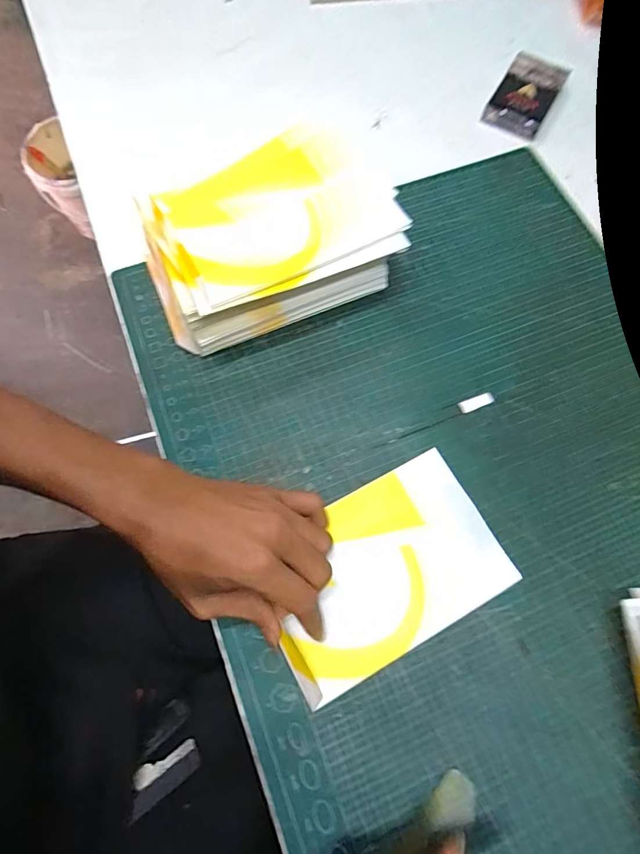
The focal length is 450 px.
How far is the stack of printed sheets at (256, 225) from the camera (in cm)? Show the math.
Edge pixels: (152, 277), (393, 188)
Real size ~ 21.6 cm
Apparent size = sqrt((393 - 152)**2 + (277 - 188)**2) = 257 px
Distance = focal length * real size / apparent size = 450 * 21.6 / 257 = 37.8 cm
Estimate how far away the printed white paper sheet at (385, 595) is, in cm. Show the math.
Edge pixels: (280, 649), (484, 520)
Real size ~ 18.0 cm
Apparent size = sqrt((484 - 280)**2 + (649 - 520)**2) = 241 px
Distance = focal length * real size / apparent size = 450 * 18.0 / 241 = 33.6 cm
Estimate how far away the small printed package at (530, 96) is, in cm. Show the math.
Edge pixels: (544, 60), (505, 131)
Real size ~ 8.6 cm
Apparent size = sqrt((544 - 505)**2 + (131 - 60)**2) = 81 px
Distance = focal length * real size / apparent size = 450 * 8.6 / 81 = 47.8 cm
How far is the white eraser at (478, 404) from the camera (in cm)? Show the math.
Edge pixels: (459, 409), (493, 396)
Real size ~ 3.1 cm
Apparent size = sqrt((493 - 459)**2 + (409 - 396)**2) = 36 px
Distance = focal length * real size / apparent size = 450 * 3.1 / 36 = 38.8 cm
